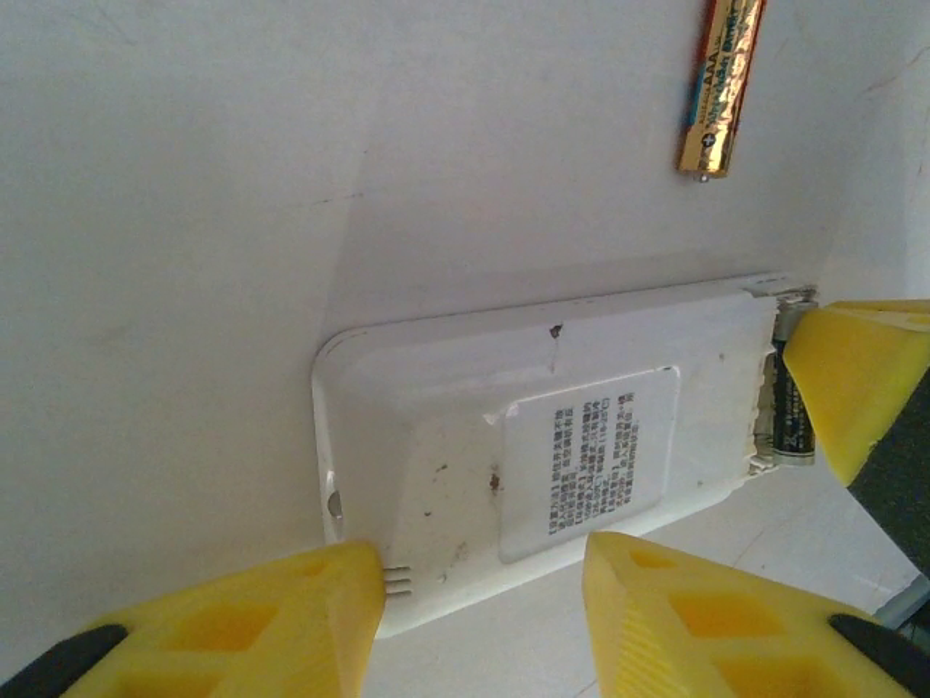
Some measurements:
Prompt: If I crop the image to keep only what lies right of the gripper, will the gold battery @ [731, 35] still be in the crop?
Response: yes

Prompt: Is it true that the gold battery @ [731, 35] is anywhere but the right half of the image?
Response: no

